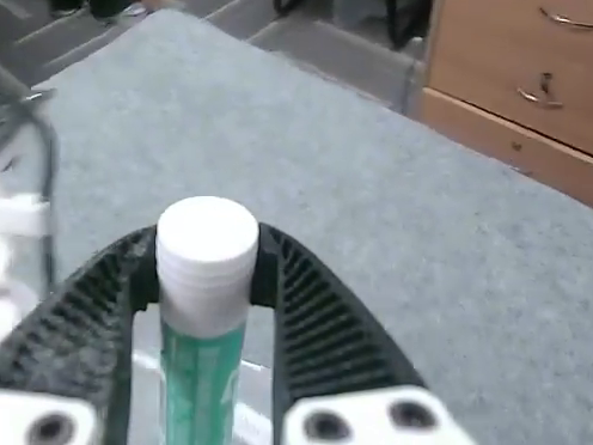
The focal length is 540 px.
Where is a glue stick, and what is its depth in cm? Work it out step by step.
Location: (208, 235)
Opposite edges: (161, 319), (243, 323)
Size in the image = √((243 - 161)² + (323 - 319)²) = 82 px
Actual size ≈ 1.9 cm
Depth = focal length × actual size / size in the image = 540 × 1.9 / 82 = 12.5 cm
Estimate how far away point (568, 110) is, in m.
1.024
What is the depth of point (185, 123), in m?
0.564
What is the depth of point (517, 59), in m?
1.043
